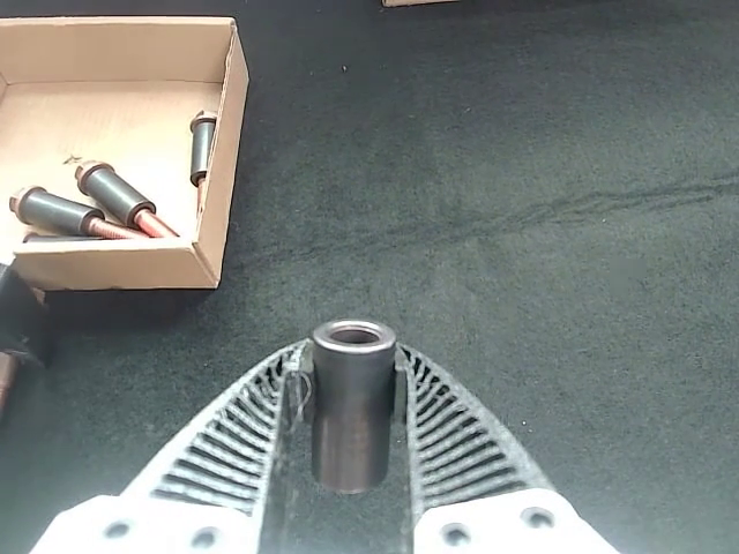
Prompt: need width of the dark sleeve
Tell me briefly.
Response: roughly 1.8 cm

Prompt: How long do you think the dark sleeve is? Tell me briefly.
Response: close to 4.1 cm

